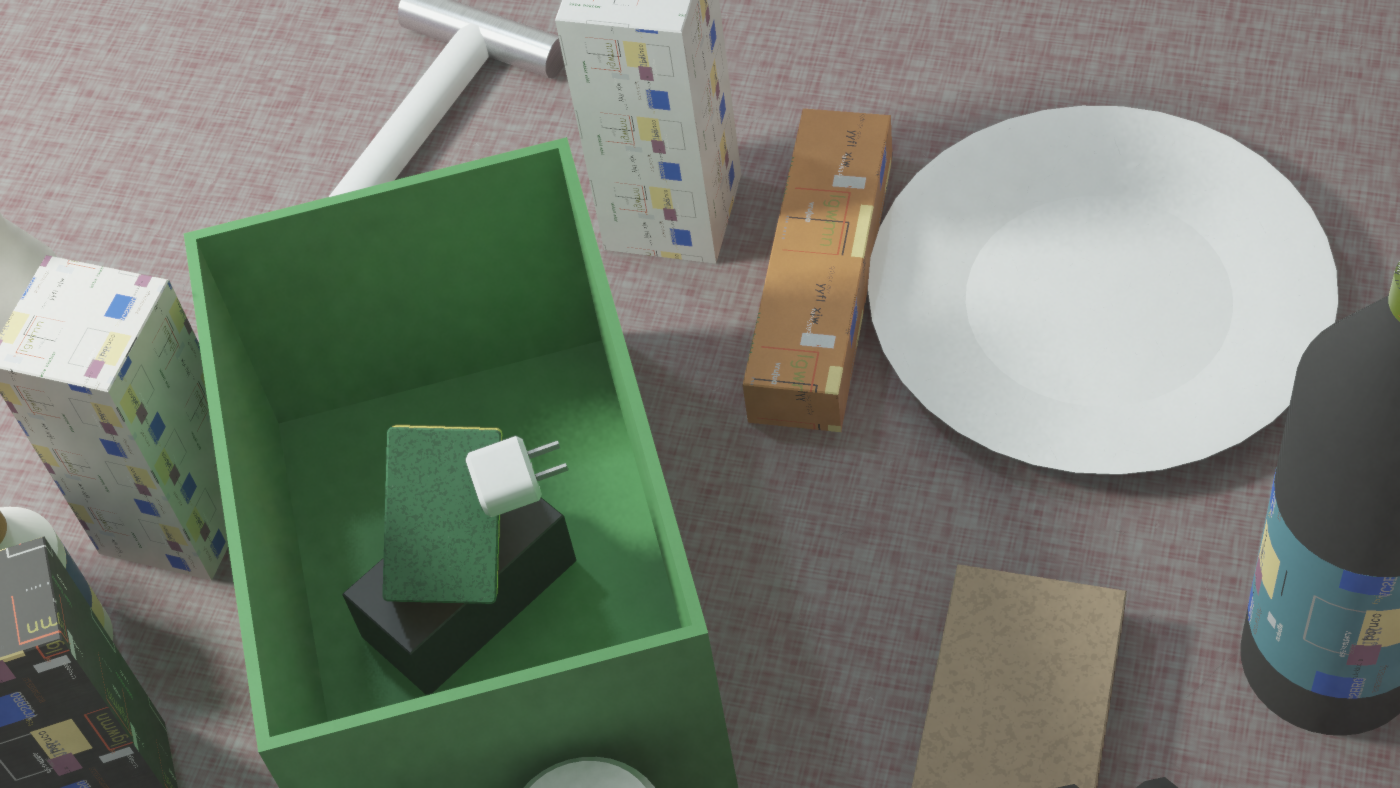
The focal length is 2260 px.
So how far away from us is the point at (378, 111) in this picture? 1.408 m.
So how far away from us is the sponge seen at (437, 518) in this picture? 1.114 m.
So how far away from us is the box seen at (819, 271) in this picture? 1.255 m.
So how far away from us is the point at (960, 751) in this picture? 1.094 m.
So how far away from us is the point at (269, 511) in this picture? 1.149 m.
